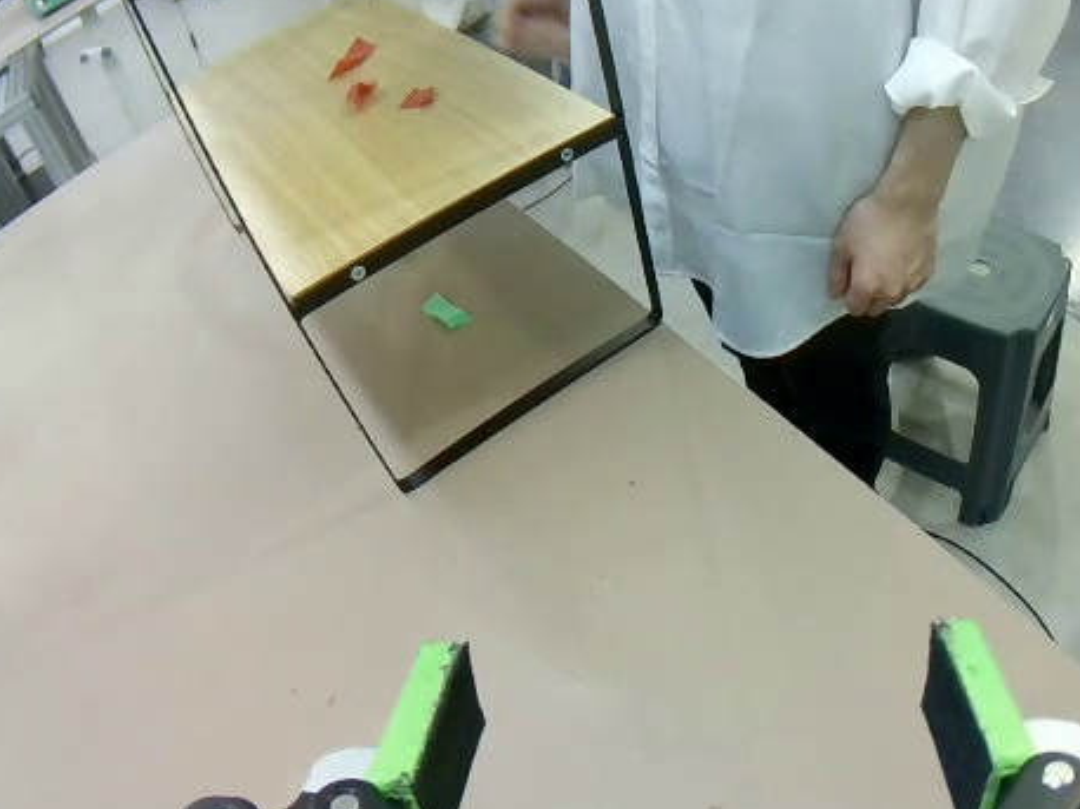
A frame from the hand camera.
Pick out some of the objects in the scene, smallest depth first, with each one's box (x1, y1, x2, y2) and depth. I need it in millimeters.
green paper scrap: [422, 295, 472, 330]; 617 mm
dark plastic stool: [887, 219, 1071, 526]; 1110 mm

